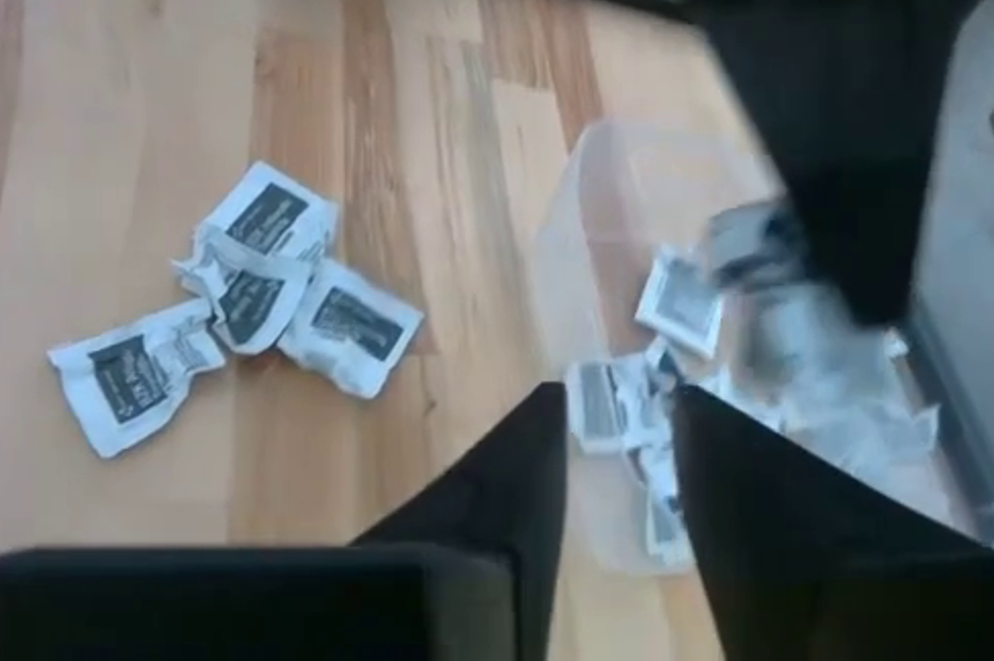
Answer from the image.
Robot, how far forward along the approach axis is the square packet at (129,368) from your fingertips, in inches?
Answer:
Approx. 4.8 inches.
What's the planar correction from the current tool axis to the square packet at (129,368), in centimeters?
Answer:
Left: 16.8 centimeters, down: 5.4 centimeters.
